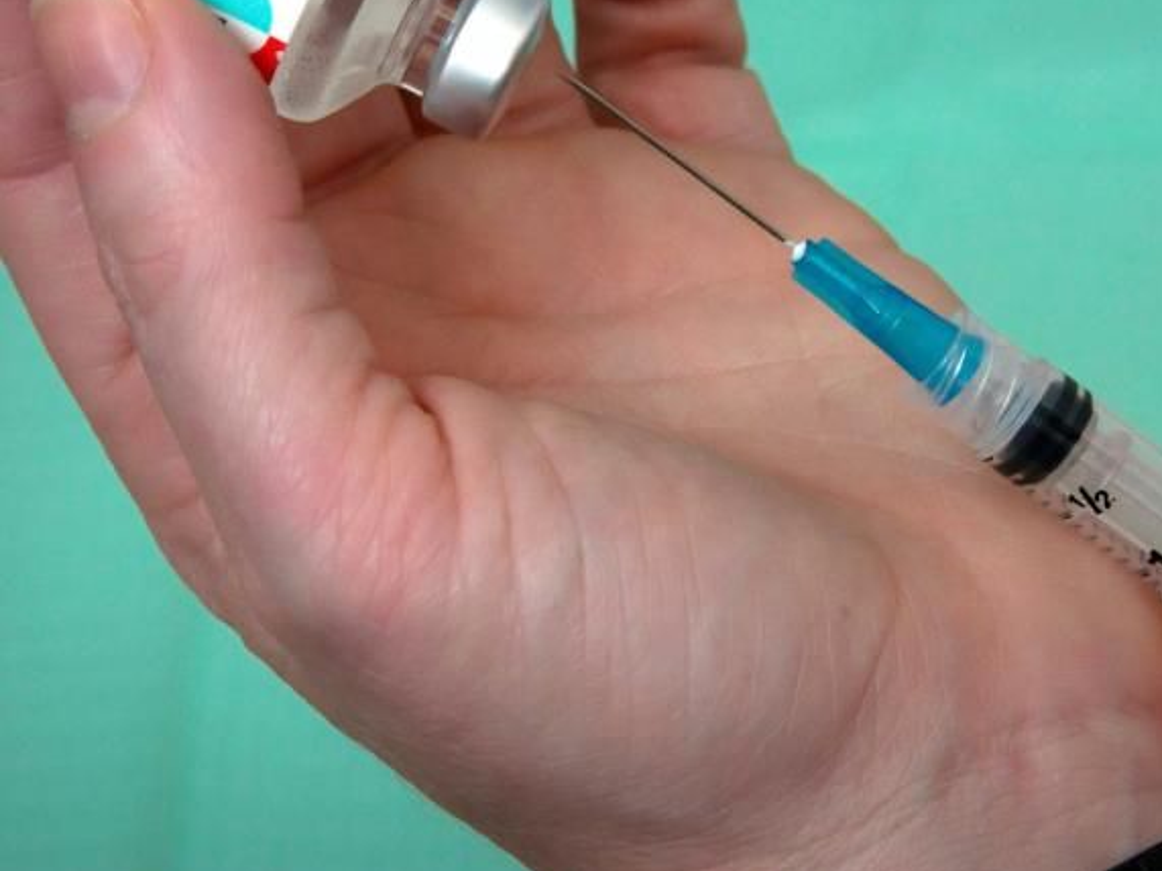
Physically, the thin metal needle is about 2.6cm in length.
The vector from the thin metal needle at (672, 155) to the silver vial cap at (485, 53) has a length of 2.4cm.
Measured from the camera, the thin metal needle is 21.8cm away.
